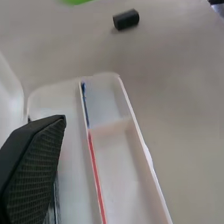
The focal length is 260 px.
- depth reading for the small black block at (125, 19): 32 centimeters
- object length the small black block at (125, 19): 3 centimeters
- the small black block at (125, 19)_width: 2 centimeters
